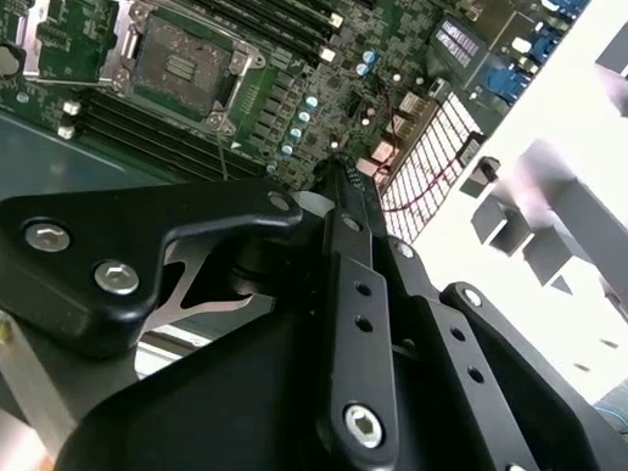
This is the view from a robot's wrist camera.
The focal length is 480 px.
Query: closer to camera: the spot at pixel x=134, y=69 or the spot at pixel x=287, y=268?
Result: The spot at pixel x=287, y=268
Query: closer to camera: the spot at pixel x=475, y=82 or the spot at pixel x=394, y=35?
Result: The spot at pixel x=475, y=82
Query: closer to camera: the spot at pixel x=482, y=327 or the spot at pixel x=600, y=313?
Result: The spot at pixel x=482, y=327
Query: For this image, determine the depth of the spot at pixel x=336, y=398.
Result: 68 mm
